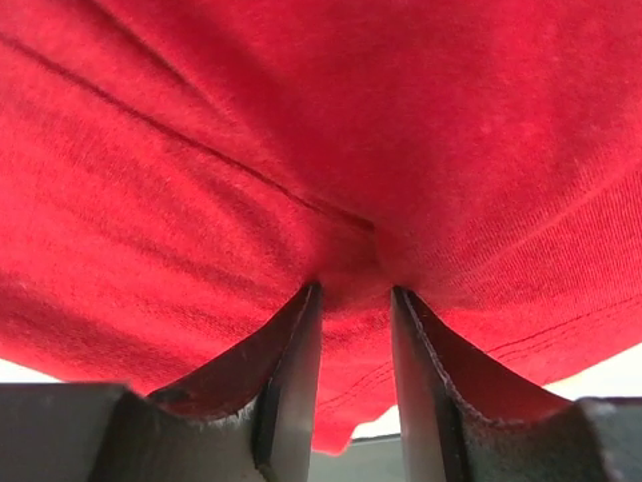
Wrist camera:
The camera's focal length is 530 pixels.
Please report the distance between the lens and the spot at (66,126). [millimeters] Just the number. 119
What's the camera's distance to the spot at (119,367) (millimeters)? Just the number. 167
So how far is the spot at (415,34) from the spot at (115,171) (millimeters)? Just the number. 74
